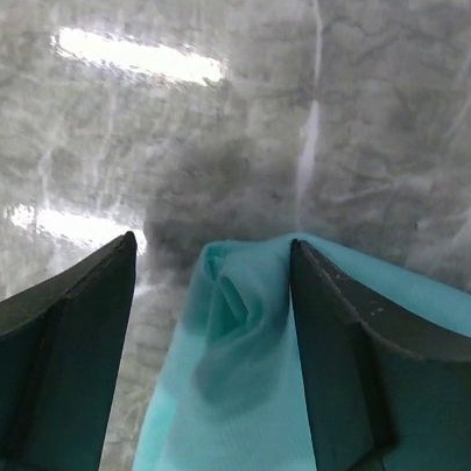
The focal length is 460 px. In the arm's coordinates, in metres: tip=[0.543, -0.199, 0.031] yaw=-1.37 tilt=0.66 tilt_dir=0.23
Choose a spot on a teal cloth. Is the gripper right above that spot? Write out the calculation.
Teal cloth: pixel (227, 412)
Going straight down, the gripper lands at: (214, 236)
Offset right in the picture ≈ 0.005 m
Offset up in the picture ≈ -0.060 m
Picture right, in the arm's axes = (cos(yaw), sin(yaw)) = (cos(-1.37), sin(-1.37)) = (0.199, -0.980)
Picture up, in the arm's axes = (-sin(yaw), cos(yaw)) = (0.980, 0.199)
Move = offset right · picture right + offset up · picture up = 0.005 · (0.199, -0.980) + (-0.060) · (0.980, 0.199) = (-0.058, -0.017) m
Target = tip + move = (0.543, -0.199) + (-0.058, -0.017) = (0.485, -0.216) m
Distance to move = √((-0.058)² + (-0.017)²) = 0.060 m
Lined up (within 0.02 m)? 0.060 ≥ 0.02, so no
